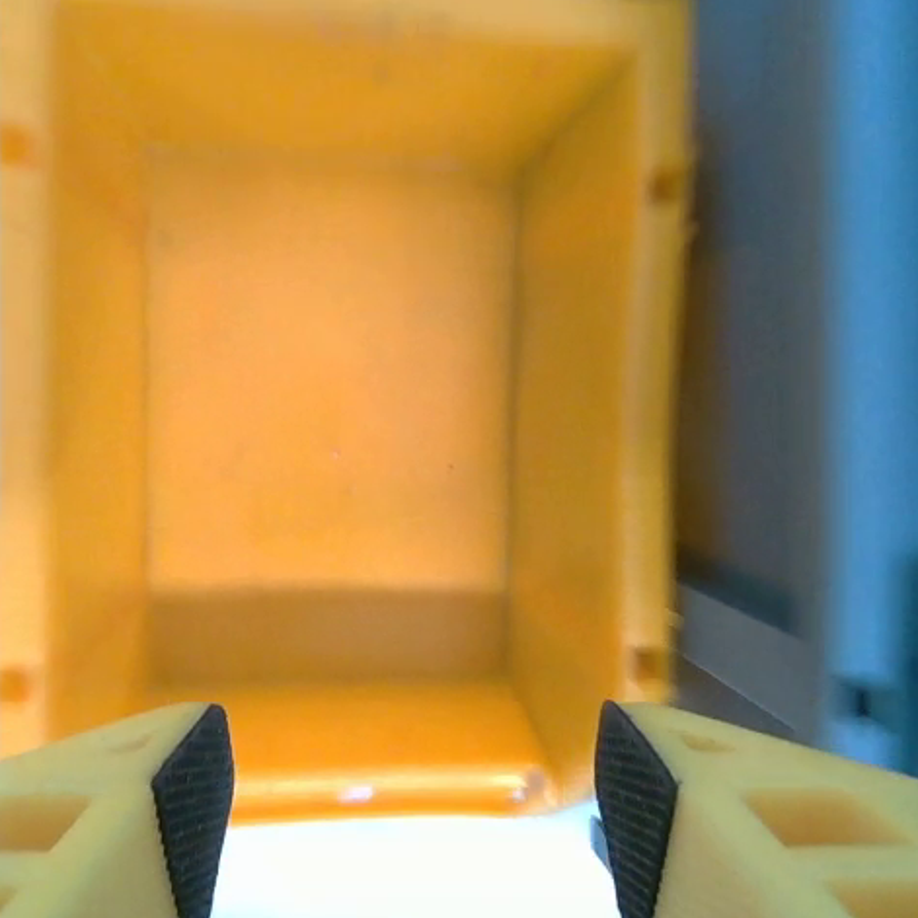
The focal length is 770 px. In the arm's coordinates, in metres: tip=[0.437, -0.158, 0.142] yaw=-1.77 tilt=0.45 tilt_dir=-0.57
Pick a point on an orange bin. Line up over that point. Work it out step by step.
Orange bin: pixel (324, 433)
Spot straight below the gripper: (335, 569)
Gap right in the image ≈ -0.002 m
Gap up in the image ≈ 0.037 m
Image right, in the arm's axes = (cos(yaw), sin(yaw)) = (cos(-1.77), sin(-1.77)) = (-0.198, -0.980)
Image up, in the arm's axes = (-sin(yaw), cos(yaw)) = (0.980, -0.198)
Move = gap right × image right + gap up × image up = -0.002 × (-0.198, -0.980) + 0.037 × (0.980, -0.198) = (0.037, -0.005) m
Target = tip + move = (0.437, -0.158) + (0.037, -0.005) = (0.474, -0.163) m
Distance to move = √(0.037² + (-0.005)²) = 0.037 m
Lined up already (within 0.02 m)? 0.037 ≥ 0.02, so no
